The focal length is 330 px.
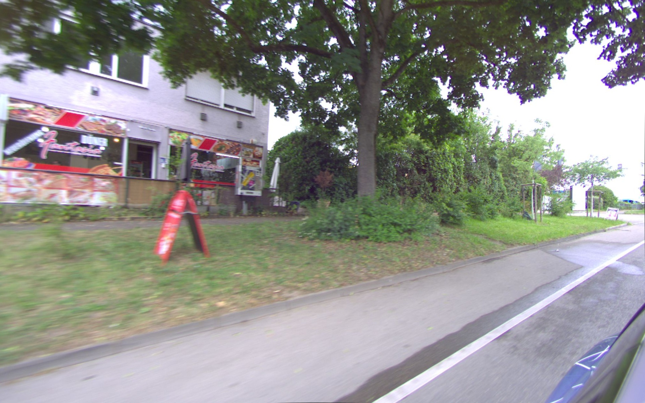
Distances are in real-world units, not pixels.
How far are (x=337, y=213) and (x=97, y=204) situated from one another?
682cm

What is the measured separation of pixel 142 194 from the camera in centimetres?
1006

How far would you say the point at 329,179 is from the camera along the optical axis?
587 inches

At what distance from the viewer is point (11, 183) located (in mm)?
8040

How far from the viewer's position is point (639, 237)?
44.5 feet

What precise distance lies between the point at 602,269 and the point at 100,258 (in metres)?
9.71

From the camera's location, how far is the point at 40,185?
838 centimetres

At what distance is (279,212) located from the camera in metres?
12.9

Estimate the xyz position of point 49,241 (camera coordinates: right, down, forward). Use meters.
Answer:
(-3.93, 0.62, 4.89)

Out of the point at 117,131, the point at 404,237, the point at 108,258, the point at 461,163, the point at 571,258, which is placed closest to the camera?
the point at 108,258

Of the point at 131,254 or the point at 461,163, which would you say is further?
the point at 461,163

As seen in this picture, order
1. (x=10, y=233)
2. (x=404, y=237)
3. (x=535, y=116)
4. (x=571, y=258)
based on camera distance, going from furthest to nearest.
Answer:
(x=535, y=116), (x=571, y=258), (x=404, y=237), (x=10, y=233)

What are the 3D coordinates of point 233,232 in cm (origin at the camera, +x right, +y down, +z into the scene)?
(-182, 73, 719)

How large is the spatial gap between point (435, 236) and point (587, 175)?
21.5 m

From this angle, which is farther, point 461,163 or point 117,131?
point 461,163

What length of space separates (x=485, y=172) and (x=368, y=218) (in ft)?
60.0

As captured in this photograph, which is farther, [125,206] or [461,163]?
[461,163]

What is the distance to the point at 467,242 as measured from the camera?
8976 mm

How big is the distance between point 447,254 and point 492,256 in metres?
1.78

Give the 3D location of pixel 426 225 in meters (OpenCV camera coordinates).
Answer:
(2.79, 0.68, 8.58)

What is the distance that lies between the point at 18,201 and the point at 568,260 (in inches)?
536

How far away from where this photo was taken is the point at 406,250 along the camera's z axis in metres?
7.24

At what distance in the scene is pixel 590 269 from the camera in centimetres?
733
